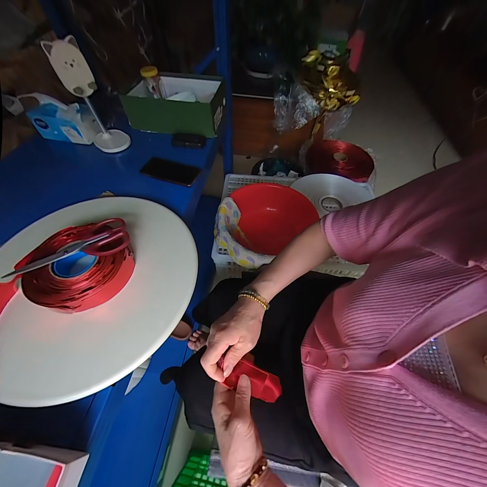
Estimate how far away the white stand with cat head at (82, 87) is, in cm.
60.0
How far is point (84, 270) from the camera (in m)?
0.37
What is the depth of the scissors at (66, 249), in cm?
39.6
